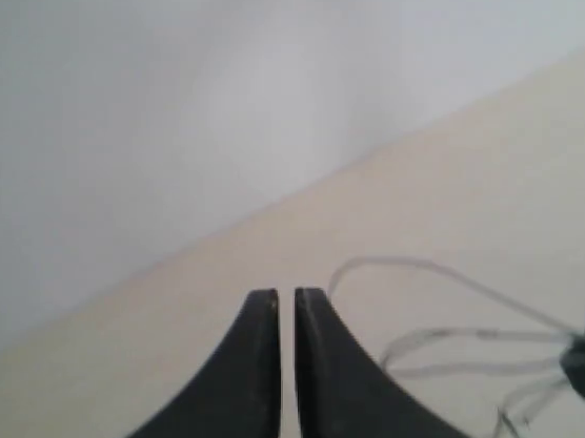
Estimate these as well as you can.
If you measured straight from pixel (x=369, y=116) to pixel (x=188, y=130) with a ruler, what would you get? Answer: Roughly 10.0 in.
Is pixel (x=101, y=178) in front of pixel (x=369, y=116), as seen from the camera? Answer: Yes.
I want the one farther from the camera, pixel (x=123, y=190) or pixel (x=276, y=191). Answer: Pixel (x=276, y=191).
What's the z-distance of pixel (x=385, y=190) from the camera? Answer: Roughly 25.9 in.
